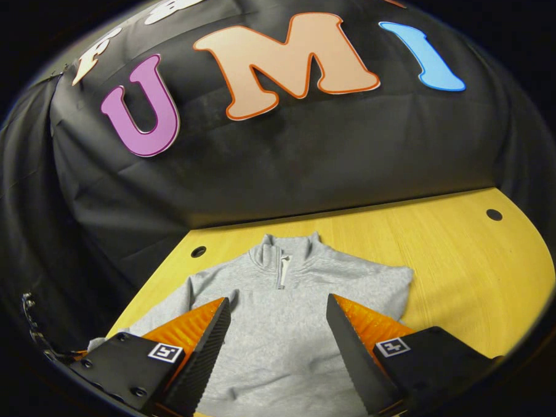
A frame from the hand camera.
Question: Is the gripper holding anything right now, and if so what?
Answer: Nothing, the jaws are open

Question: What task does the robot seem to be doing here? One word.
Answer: Folding

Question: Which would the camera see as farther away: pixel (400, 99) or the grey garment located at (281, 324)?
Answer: pixel (400, 99)

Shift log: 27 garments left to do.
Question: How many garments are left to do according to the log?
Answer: The log says 27 garments are left.

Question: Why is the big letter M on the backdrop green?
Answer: It isn't green, the M is peach with an orange edge.

